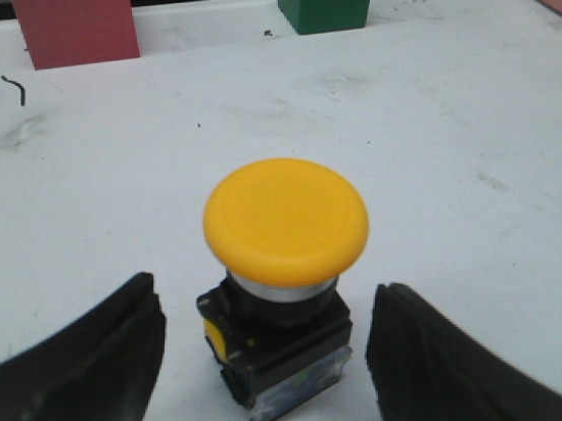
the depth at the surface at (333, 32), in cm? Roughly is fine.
Measured from the camera, the surface at (333, 32) is 34 cm away.
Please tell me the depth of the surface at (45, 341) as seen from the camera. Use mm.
The camera sees the surface at (45, 341) at a depth of 82 mm.
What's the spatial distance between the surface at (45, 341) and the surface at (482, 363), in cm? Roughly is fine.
The direct distance between the surface at (45, 341) and the surface at (482, 363) works out to 7 cm.
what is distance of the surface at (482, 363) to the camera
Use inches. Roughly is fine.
The depth of the surface at (482, 363) is 3 in.
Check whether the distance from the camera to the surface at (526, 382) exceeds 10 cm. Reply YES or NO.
NO
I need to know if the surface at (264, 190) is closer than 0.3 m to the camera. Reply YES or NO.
YES
